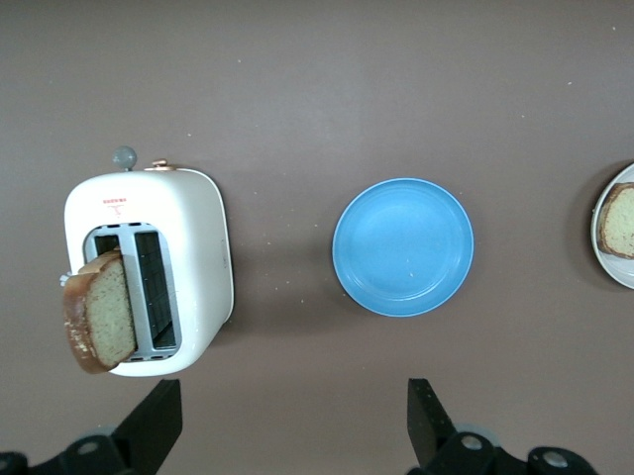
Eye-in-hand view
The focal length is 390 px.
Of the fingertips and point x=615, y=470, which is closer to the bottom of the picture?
Point x=615, y=470 is nearer the bottom of the picture than the fingertips.
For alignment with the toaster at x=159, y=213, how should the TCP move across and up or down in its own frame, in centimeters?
Go 15.3 centimeters left and 7.2 centimeters up.
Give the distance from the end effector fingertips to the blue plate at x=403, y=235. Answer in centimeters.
Roughly 41.5 centimeters.
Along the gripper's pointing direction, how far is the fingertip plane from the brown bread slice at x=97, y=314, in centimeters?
It's 18.2 centimeters.
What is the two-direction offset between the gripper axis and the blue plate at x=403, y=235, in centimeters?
It's 12.9 centimeters right and 3.9 centimeters up.
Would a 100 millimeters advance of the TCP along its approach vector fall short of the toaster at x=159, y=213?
yes
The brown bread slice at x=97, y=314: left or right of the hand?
Left.
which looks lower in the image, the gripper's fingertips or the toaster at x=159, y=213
In the image, the gripper's fingertips appear lower than the toaster at x=159, y=213.
